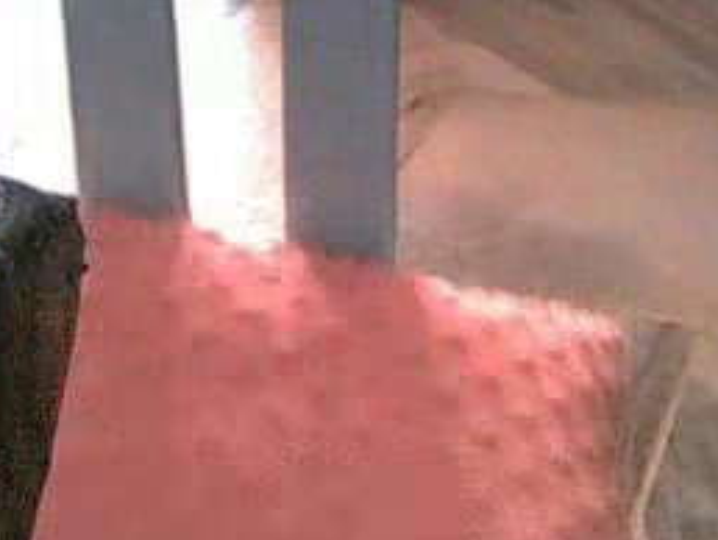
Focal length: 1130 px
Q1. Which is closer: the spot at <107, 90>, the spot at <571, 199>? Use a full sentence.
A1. In the comparison between the spot at <107, 90> and the spot at <571, 199>, the closer to the camera is the spot at <107, 90>.

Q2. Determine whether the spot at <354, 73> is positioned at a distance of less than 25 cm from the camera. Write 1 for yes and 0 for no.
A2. 0

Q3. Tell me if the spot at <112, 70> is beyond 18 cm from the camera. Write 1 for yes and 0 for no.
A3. 1

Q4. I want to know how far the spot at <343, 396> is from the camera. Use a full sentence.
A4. The z-distance from the camera to the spot at <343, 396> is 38.1 cm.

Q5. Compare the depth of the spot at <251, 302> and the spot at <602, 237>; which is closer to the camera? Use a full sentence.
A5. Of the spot at <251, 302> and the spot at <602, 237>, the lower depth value goes to the spot at <251, 302>.

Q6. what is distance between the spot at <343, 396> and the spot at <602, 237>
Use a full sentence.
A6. The 3D distance between the spot at <343, 396> and the spot at <602, 237> comes to 65.5 cm.

